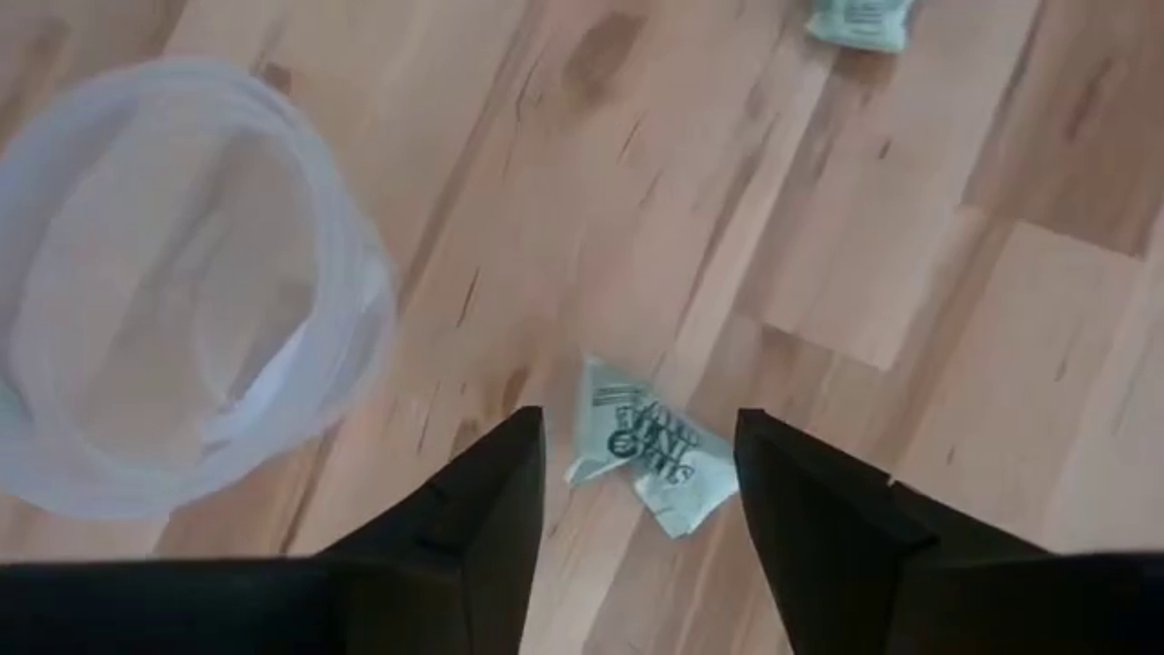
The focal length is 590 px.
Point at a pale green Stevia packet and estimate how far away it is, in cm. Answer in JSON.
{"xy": [632, 433], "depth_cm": 15.9}
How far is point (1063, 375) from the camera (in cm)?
14.5
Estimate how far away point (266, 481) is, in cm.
17.9
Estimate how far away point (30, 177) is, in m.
0.147
